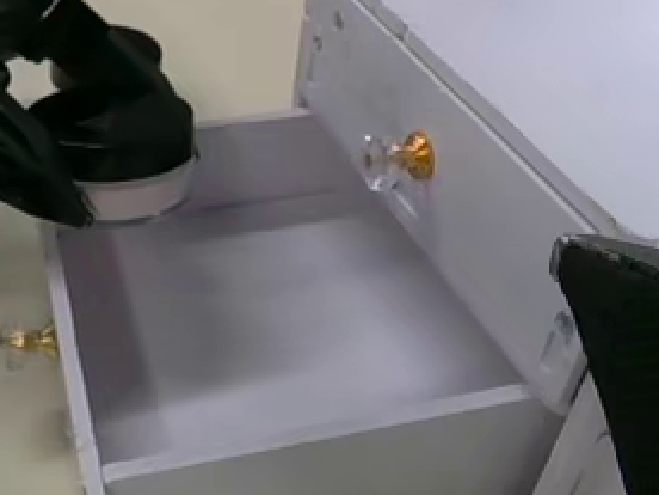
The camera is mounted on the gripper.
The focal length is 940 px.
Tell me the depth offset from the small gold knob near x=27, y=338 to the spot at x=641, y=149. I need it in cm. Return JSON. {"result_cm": -5.5}
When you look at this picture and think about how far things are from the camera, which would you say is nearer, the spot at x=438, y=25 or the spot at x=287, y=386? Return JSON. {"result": "spot at x=438, y=25"}
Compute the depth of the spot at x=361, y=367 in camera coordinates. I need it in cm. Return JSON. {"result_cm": 31.7}
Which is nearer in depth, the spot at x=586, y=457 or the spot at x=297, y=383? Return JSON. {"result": "spot at x=586, y=457"}
